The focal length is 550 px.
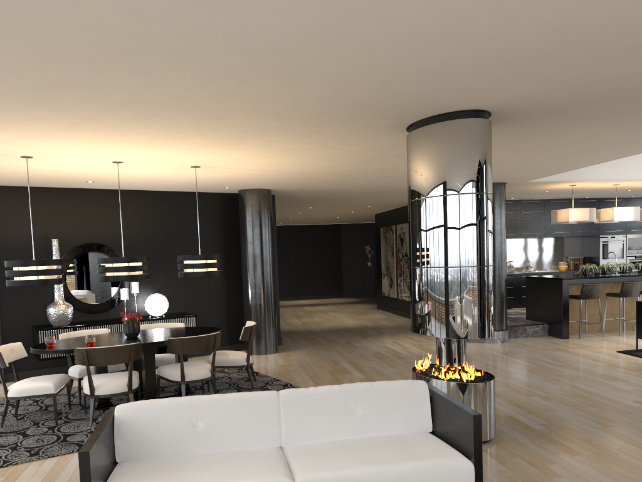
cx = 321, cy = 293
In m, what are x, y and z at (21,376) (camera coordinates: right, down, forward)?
(-4.25, 1.17, 7.85)

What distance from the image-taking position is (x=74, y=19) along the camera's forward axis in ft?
8.27

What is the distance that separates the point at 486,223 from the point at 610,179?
6534 millimetres

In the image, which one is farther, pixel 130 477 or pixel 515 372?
pixel 515 372

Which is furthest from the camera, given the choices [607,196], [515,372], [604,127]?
[607,196]

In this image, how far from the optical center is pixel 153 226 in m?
8.80

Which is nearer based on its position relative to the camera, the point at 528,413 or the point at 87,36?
the point at 87,36

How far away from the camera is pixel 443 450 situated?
3.09 meters

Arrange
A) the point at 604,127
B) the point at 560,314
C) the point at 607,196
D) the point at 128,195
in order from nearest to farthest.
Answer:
the point at 604,127
the point at 128,195
the point at 560,314
the point at 607,196

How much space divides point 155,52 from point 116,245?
19.7 feet

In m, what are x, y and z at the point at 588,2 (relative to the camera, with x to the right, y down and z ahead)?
(1.22, -1.34, 2.53)

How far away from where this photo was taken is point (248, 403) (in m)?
3.33

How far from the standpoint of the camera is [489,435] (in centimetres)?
463

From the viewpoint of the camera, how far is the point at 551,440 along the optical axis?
467 cm

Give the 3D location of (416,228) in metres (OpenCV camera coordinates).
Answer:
(0.83, -0.57, 4.83)

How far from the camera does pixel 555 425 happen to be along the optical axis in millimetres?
5058

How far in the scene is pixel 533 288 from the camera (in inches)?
414

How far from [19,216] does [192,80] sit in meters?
5.54

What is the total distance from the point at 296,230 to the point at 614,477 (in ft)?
55.3

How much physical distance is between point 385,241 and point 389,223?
0.56 metres

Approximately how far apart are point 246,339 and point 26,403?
2654 millimetres

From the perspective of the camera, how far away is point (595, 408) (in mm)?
5516

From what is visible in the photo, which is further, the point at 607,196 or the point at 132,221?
the point at 607,196
